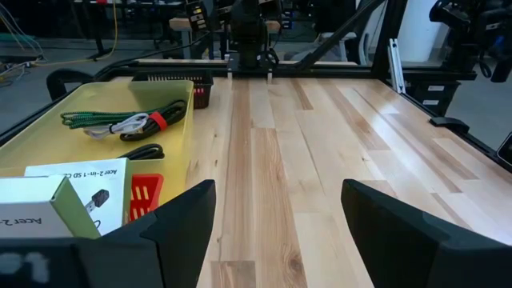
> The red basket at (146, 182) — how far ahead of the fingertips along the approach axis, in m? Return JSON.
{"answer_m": 0.120}
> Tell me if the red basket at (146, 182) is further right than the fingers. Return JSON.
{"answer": false}
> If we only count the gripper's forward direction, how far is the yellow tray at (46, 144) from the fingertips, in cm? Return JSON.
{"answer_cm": 21.3}
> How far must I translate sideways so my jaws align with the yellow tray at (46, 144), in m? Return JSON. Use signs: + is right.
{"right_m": -0.282}
